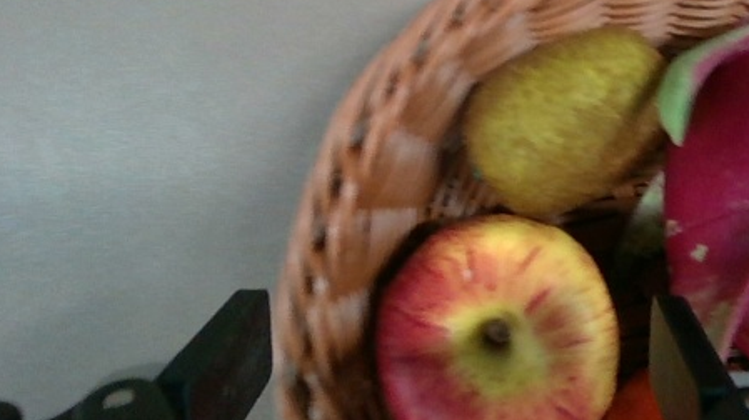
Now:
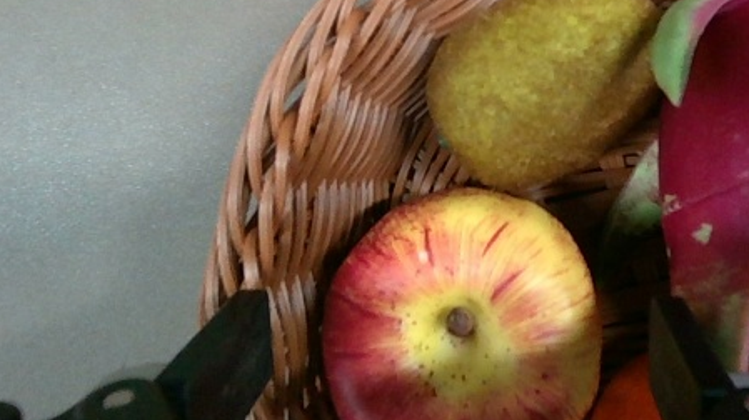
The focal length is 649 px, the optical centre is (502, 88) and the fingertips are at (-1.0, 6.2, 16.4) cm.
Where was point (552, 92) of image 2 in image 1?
[575, 135]
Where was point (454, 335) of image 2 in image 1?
[493, 342]
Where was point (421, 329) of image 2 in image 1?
[465, 337]
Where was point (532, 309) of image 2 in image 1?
[561, 321]
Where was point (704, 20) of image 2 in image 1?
[703, 74]
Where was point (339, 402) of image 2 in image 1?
[393, 400]
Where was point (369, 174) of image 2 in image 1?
[413, 200]
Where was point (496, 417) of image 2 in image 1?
[530, 413]
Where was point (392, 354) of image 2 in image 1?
[441, 358]
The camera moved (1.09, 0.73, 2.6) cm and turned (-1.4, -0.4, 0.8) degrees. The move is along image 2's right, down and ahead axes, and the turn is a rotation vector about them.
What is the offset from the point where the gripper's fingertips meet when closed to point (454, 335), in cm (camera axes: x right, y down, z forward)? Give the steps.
In image 1: (493, 342)
Lens distortion: small
With the camera's turn undone = (493, 342) rotated by (1.4, 0.4, -0.8) degrees = (501, 324)
Parallax in x = 501 - 454 = 47 px
Pixels from centre = 501 - 502 = -1 px
Depth = (focal length * move right - pixels from centre * move ahead) / parallax = (649 * 1.09 - (-1) * 2.6) / 47 = (707.41 - (-2.6)) / 47 = 710.01 / 47 = 15.1 cm
Right of the camera = (x - centre x) * depth / focal length = (454 - 502) * 15.1 / 649 = -1.1 cm
Down from the camera = (y - centre y) * depth / focal length = (335 - 88) * 15.1 / 649 = 5.7 cm
Offset = (right, down, depth) - fingertips = (-1.1, 5.7, 15.1) - (-1.0, 6.2, 16.4) = (-0.1, -0.5, -1.3) cm
Between the fingers? yes
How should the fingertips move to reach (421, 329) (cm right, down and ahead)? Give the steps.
In image 1: (465, 337)
Lens distortion: small
With the camera's turn undone = (465, 337) rotated by (1.4, 0.4, -0.8) degrees = (473, 319)
Parallax in x = 473 - 421 = 52 px
Pixels from centre = 473 - 502 = -29 px
Depth = (focal length * move right - pixels from centre * move ahead) / parallax = (649 * 1.09 - (-29) * 2.6) / 52 = (707.41 - (-75.4)) / 52 = 782.81 / 52 = 15.1 cm
Right of the camera = (x - centre x) * depth / focal length = (421 - 502) * 15.1 / 649 = -1.9 cm
Down from the camera = (y - centre y) * depth / focal length = (329 - 88) * 15.1 / 649 = 5.6 cm
Offset = (right, down, depth) - fingertips = (-1.9, 5.6, 15.1) - (-1.0, 6.2, 16.4) = (-0.9, -0.6, -1.3) cm
Between the fingers? yes
